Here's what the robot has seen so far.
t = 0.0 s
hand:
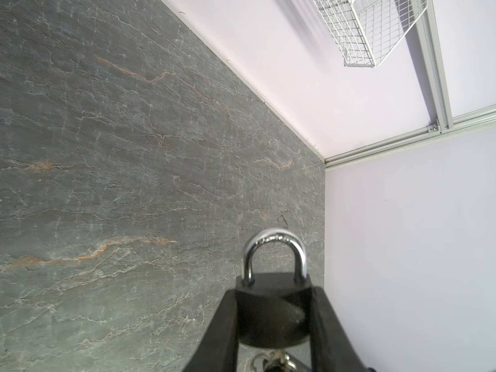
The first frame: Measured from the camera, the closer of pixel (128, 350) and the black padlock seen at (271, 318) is the black padlock seen at (271, 318).
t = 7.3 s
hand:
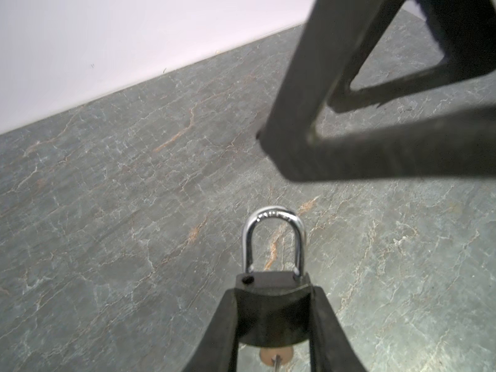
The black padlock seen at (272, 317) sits eight centimetres from the camera.
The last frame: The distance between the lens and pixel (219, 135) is thirty-eight centimetres.
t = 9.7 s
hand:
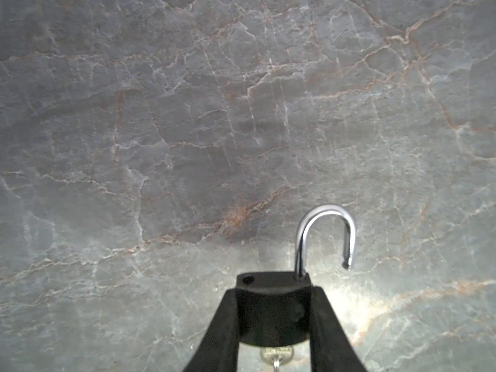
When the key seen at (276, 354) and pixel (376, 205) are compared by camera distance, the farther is pixel (376, 205).
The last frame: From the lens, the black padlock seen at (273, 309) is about eight centimetres away.
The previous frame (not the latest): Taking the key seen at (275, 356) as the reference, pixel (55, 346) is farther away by sixteen centimetres.
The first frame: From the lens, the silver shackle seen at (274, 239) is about eight centimetres away.
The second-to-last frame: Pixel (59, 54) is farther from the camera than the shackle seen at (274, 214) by thirty-four centimetres.
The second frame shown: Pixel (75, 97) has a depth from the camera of forty-eight centimetres.
